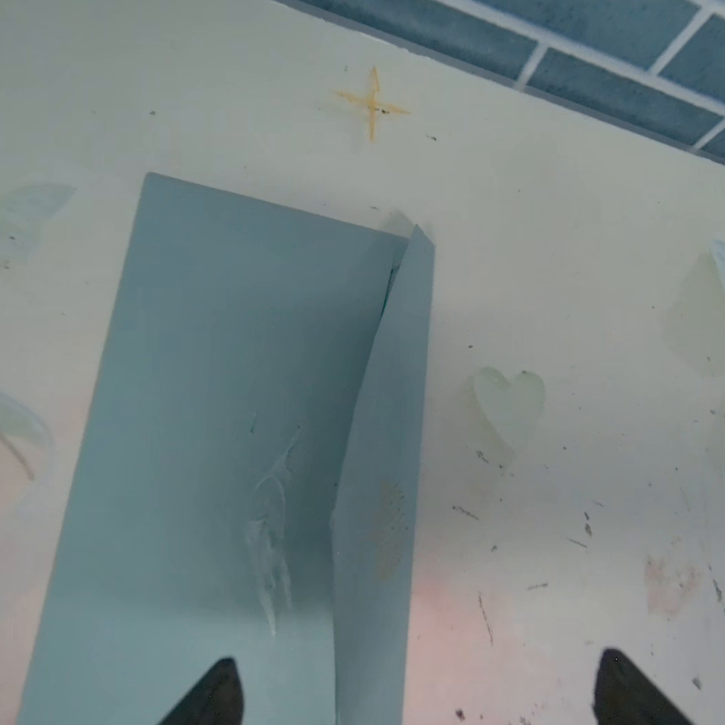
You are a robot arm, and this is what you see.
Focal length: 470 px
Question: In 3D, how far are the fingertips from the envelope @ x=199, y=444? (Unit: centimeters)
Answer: 10.4

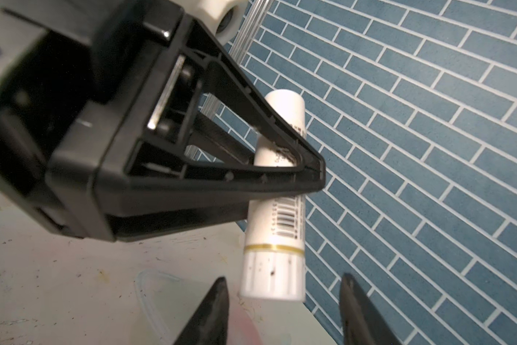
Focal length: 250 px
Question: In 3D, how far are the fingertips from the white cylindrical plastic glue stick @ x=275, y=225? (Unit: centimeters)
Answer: 2.2

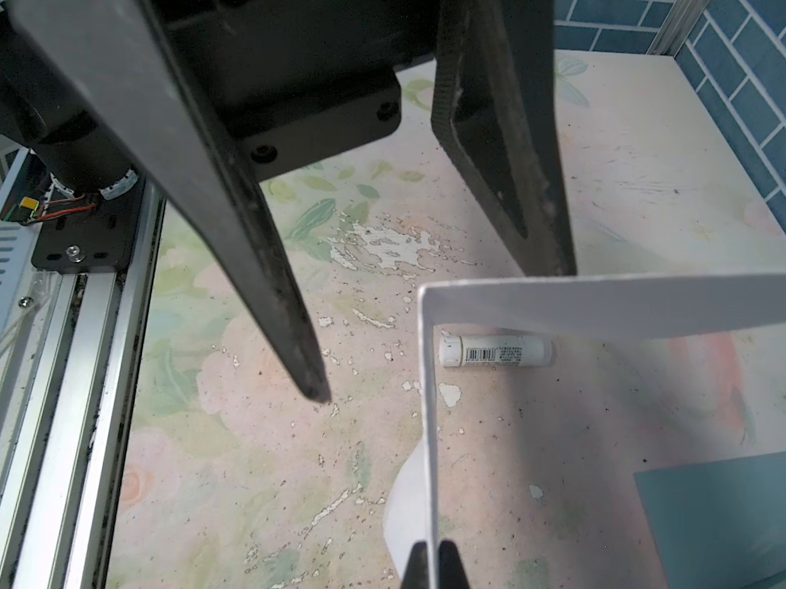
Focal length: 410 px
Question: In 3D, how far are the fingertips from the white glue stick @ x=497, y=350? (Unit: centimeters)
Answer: 26.5

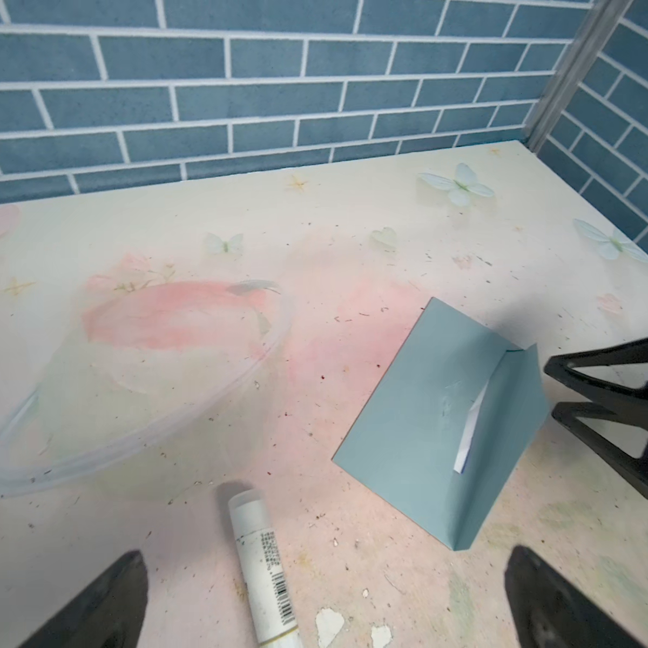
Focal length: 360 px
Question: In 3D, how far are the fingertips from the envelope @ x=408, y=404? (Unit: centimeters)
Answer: 25.6

